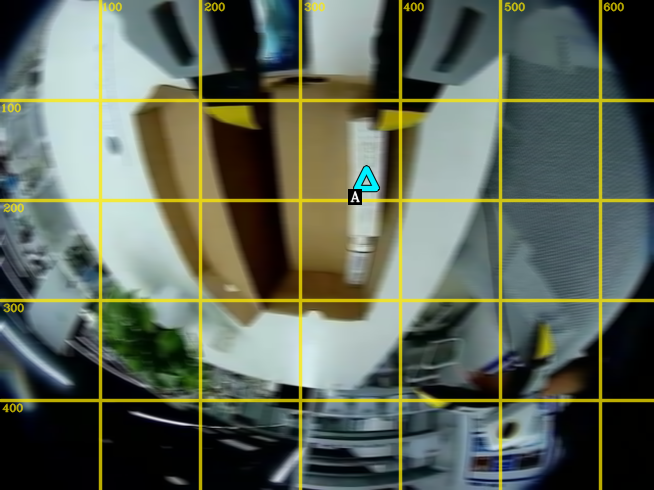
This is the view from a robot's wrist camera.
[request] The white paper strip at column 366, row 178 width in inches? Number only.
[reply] 1.0
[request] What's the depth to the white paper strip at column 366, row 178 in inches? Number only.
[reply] 6.9
